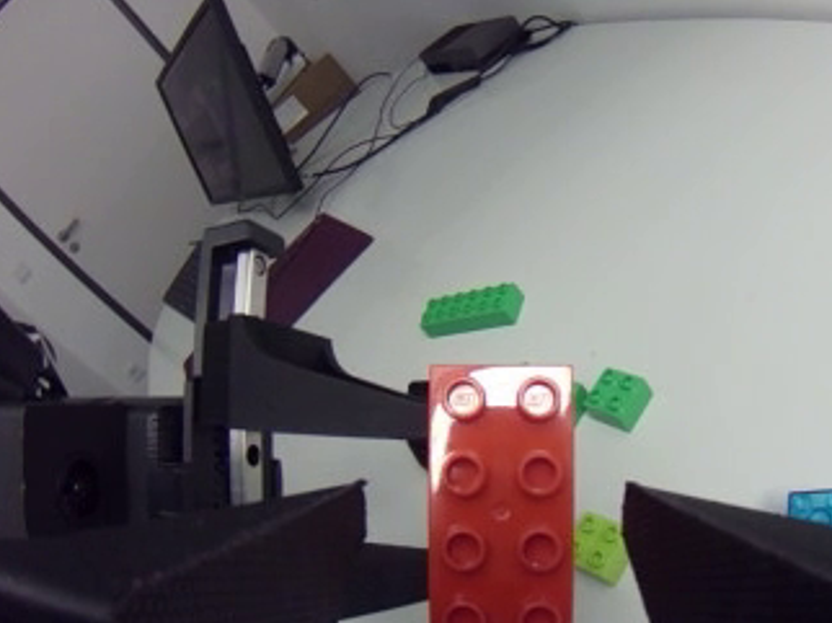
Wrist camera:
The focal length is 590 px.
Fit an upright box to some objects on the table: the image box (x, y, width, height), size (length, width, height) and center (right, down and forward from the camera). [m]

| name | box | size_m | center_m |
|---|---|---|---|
| green toy brick | [587, 370, 64, 62] | [0.034, 0.028, 0.022] | [0.128, 0.059, 0.352] |

